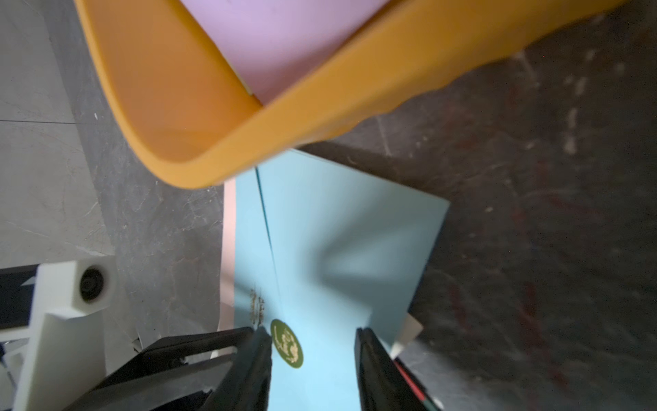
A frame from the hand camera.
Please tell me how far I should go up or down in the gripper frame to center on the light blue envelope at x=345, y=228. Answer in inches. up 1.3 in
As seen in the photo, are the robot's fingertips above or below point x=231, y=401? above
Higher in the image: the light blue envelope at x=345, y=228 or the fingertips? the light blue envelope at x=345, y=228
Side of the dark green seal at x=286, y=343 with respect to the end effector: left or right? left
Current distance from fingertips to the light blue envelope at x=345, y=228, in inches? 1.7 in
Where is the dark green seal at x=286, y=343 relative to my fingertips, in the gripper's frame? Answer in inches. left 0.8 in / down 1.9 in / forward 1.2 in
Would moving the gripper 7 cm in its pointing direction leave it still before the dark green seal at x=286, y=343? no
